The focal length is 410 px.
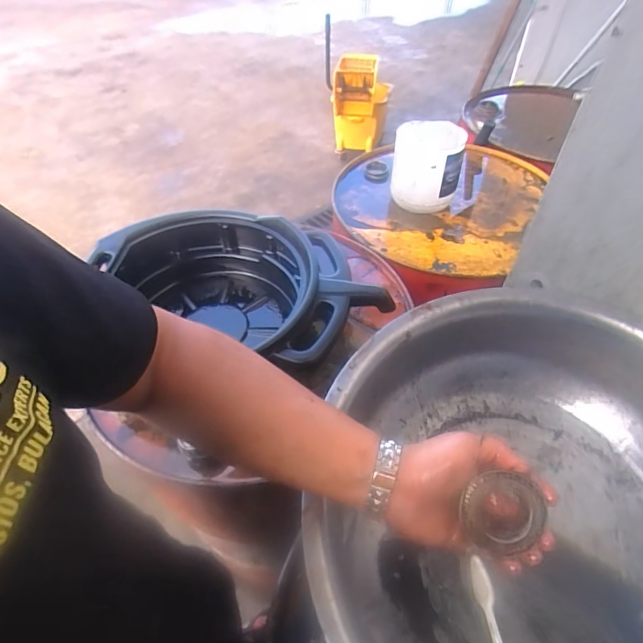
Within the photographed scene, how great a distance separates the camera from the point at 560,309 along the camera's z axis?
522 mm

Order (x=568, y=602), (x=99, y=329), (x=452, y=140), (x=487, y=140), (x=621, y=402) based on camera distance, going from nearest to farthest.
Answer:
(x=99, y=329) < (x=568, y=602) < (x=621, y=402) < (x=452, y=140) < (x=487, y=140)

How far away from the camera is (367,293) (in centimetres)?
62.7

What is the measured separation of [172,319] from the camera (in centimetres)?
37.5

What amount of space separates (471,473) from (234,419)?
0.668ft

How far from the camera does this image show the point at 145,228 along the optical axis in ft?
2.374

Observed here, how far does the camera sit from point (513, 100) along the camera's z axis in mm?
1437

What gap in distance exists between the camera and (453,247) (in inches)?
35.31

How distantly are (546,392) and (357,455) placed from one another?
1.234 ft

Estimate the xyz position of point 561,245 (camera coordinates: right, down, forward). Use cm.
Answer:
(31.1, -9.9, 52.9)

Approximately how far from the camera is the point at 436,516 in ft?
1.116

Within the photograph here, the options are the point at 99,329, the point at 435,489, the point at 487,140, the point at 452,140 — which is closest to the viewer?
the point at 99,329

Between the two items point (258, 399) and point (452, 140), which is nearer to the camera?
point (258, 399)

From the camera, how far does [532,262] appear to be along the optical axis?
57.5cm

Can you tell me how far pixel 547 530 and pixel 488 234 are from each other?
70.9cm

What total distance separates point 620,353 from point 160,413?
0.541 meters

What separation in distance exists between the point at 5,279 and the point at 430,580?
50.7 cm

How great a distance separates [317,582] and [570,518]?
344 mm

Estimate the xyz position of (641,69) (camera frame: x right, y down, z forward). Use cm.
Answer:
(30.5, -24.0, 38.7)

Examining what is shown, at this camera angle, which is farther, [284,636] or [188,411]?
[284,636]

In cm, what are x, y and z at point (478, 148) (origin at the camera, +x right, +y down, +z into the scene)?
(43.3, -47.6, 113.2)

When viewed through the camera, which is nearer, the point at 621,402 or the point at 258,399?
the point at 258,399

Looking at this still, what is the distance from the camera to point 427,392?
59.5 centimetres
